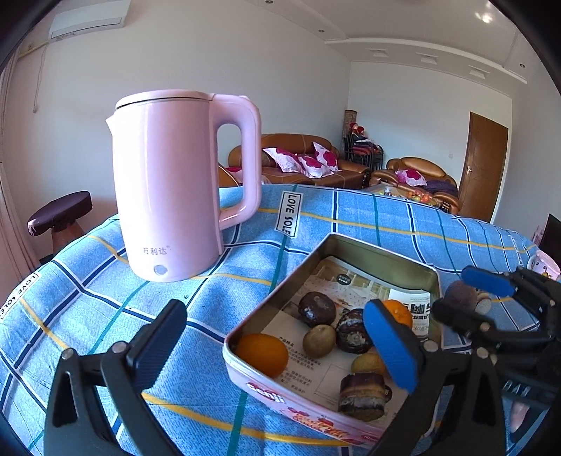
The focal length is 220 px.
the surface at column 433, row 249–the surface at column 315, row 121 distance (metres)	3.510
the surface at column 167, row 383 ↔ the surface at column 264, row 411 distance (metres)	0.074
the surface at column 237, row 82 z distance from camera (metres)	1.988
